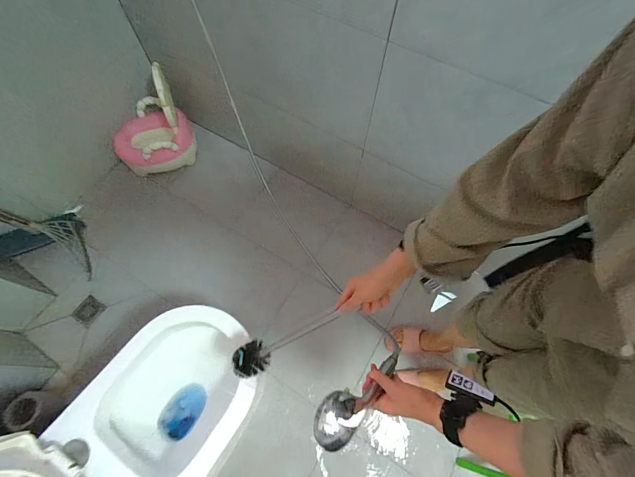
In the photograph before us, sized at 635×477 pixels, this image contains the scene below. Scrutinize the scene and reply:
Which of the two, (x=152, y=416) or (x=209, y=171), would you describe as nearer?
(x=152, y=416)

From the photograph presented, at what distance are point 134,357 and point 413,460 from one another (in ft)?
3.13

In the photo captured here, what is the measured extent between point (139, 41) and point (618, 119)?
1.54 meters

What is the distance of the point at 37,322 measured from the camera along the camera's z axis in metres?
1.15

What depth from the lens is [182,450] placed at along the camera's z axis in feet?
2.85

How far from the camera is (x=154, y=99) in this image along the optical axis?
1.44m

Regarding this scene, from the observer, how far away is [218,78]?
1.22 meters

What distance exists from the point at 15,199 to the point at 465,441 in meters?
1.79

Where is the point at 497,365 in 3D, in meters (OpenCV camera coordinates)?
(0.430, 0.302, 0.736)

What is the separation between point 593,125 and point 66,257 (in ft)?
5.36

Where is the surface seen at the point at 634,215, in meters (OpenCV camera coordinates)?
(0.270, -0.019, 0.262)

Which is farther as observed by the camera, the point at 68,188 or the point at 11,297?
the point at 68,188

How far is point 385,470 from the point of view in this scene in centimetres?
104.5

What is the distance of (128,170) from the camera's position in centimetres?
146.7

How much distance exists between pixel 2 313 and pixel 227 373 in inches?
32.92

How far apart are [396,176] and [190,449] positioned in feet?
3.65

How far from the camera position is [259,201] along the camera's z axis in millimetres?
1773

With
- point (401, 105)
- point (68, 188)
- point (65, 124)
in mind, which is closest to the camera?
point (401, 105)

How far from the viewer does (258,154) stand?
3.962ft

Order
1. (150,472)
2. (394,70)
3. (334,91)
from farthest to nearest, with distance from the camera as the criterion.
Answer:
(334,91)
(394,70)
(150,472)

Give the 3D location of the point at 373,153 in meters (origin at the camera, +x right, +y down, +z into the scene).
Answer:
(0.202, -0.306, 1.117)

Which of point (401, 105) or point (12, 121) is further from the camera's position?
point (12, 121)

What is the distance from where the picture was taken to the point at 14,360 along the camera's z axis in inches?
41.41
